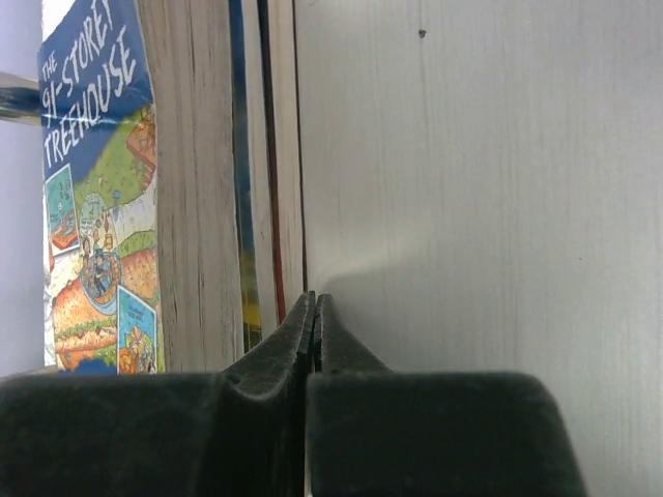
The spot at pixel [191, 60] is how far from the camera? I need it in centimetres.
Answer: 12.8 cm
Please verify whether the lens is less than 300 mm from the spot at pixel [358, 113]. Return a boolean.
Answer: true
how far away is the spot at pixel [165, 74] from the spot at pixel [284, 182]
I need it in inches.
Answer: 2.0 in
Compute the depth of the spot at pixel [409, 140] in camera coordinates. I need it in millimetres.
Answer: 130 mm
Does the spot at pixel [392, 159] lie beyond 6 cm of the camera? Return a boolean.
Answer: true
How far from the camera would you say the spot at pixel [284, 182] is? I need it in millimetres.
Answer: 149 mm
